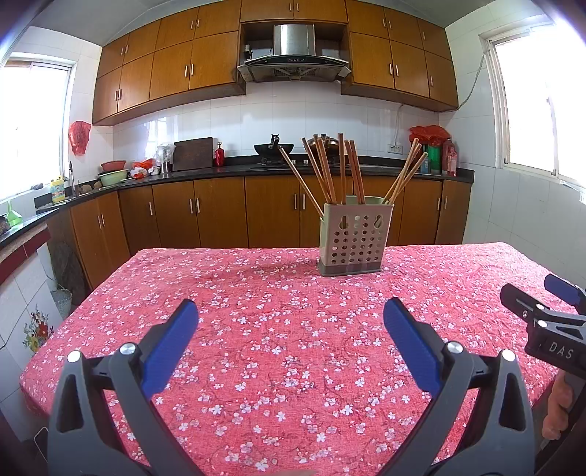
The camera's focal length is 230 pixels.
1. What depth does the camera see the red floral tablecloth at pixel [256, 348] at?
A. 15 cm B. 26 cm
B. 26 cm
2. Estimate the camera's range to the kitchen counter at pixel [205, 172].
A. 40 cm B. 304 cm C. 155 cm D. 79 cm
C. 155 cm
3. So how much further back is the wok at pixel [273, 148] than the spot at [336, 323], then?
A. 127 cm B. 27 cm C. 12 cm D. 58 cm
A. 127 cm
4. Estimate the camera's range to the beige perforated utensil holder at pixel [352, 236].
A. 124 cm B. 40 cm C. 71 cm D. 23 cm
B. 40 cm
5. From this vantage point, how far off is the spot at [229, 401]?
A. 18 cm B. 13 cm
A. 18 cm
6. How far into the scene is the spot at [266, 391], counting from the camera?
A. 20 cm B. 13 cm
A. 20 cm
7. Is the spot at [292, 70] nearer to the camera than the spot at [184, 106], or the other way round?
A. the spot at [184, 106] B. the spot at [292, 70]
B. the spot at [292, 70]
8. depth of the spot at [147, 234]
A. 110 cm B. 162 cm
B. 162 cm
